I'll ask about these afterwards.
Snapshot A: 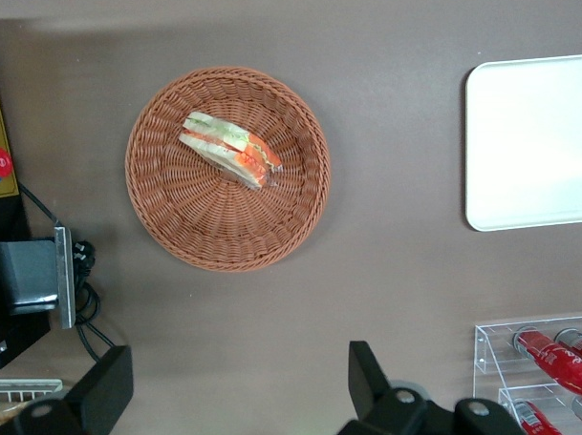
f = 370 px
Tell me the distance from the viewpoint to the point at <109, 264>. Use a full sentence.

The camera sees the point at <109, 264> at a depth of 61.2 centimeters.

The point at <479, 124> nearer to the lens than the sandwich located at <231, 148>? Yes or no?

No.

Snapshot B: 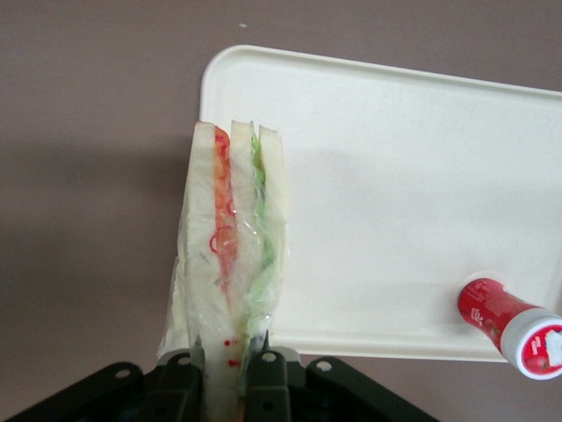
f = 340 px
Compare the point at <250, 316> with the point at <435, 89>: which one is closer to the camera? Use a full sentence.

Of the point at <435, 89> and the point at <250, 316>, the one nearer the lens is the point at <250, 316>.

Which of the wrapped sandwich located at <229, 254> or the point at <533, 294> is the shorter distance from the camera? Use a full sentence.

Between the wrapped sandwich located at <229, 254> and the point at <533, 294>, the one that comes first in depth is the wrapped sandwich located at <229, 254>.

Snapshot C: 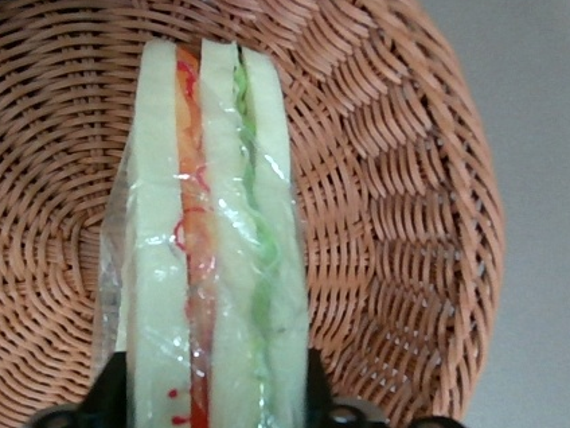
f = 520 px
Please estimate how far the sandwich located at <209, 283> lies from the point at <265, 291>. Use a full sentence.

As the crow flies, the sandwich located at <209, 283> to the point at <265, 291> is 1.5 centimeters.

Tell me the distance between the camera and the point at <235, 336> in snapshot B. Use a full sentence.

In camera coordinates, the point at <235, 336> in snapshot B has a depth of 11.8 centimeters.

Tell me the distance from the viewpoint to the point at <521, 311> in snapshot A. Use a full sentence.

In camera coordinates, the point at <521, 311> in snapshot A has a depth of 64.3 centimeters.

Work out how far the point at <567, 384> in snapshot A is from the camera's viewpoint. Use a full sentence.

In camera coordinates, the point at <567, 384> in snapshot A has a depth of 52.7 centimeters.

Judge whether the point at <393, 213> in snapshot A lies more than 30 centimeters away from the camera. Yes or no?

Yes.

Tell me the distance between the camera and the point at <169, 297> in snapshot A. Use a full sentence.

The depth of the point at <169, 297> in snapshot A is 62.4 centimeters.

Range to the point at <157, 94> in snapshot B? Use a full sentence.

The distance from the camera to the point at <157, 94> in snapshot B is 27.8 centimeters.

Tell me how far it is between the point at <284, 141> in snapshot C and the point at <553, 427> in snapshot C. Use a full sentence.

The point at <284, 141> in snapshot C and the point at <553, 427> in snapshot C are 23.0 centimeters apart.

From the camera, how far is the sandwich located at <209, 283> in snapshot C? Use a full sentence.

Measured from the camera, the sandwich located at <209, 283> in snapshot C is 13.6 centimeters away.

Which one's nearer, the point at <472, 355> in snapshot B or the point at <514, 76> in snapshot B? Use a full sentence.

Measured from the camera, the closer of the point at <472, 355> in snapshot B and the point at <514, 76> in snapshot B is the point at <514, 76> in snapshot B.

